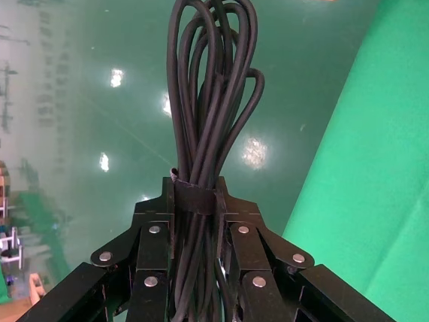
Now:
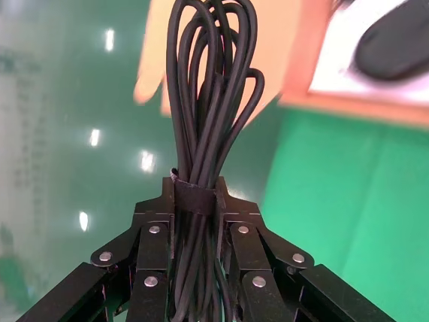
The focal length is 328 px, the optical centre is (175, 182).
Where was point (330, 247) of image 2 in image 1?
[422, 139]
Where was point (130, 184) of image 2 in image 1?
hidden
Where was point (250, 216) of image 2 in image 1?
on the gripper
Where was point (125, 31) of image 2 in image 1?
out of view
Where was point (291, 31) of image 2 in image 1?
out of view
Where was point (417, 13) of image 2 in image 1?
out of view
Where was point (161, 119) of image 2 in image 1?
hidden
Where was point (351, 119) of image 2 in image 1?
out of view
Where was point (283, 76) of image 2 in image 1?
out of view
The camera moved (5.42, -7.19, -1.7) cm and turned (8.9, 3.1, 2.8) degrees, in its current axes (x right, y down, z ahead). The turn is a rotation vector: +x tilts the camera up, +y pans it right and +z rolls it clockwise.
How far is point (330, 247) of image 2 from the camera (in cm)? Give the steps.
Same point in image 1: (422, 139)
Lens distortion: small
With the camera's turn undone = (422, 139) rotated by (-8.9, -3.1, -2.8) degrees = (392, 180)
Parallax in y = 180 − 247 = -67 px
Pixels from centre = 180 − 182 = -2 px
Depth = (focal length × move down − pixels from centre × move ahead) ÷ parallax = (328 × (-7.19) − (-2) × (-1.7)) ÷ (-67) = (-2358.32 − 3.4) ÷ (-67) = -2361.72 ÷ (-67) = 35.2 cm
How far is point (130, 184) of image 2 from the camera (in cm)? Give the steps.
Same point in image 1: hidden, so can't triangulate
Estimated depth ≈ 65.1 cm
